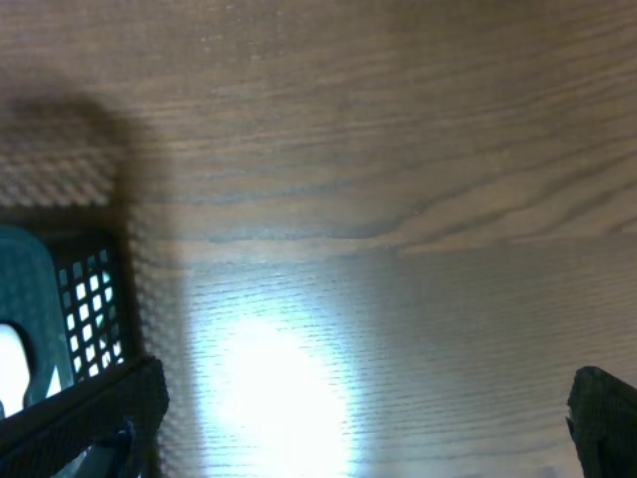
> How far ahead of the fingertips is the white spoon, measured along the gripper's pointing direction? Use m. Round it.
0.16 m
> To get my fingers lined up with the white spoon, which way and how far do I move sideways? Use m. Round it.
Left by 0.25 m
